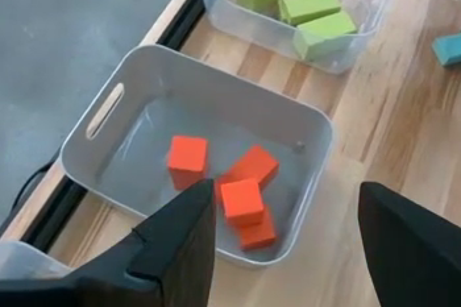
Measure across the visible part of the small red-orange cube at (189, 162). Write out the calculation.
Physical size ≈ 3.1 cm
Endpoints: (167, 162), (206, 162)
Size in the image = 206 − 167 = 39 px
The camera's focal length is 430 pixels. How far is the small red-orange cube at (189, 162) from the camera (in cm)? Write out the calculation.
Depth = focal length × physical size ÷ size in the image = 430 × 3.1 ÷ 39 = 34.2 cm
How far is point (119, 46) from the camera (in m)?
1.508
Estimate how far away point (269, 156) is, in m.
0.392
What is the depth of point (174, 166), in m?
0.349
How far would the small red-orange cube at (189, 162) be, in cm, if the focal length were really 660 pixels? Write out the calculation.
Depth = focal length × physical size ÷ size in the image = 660 × 3.1 ÷ 39 = 52.5 cm
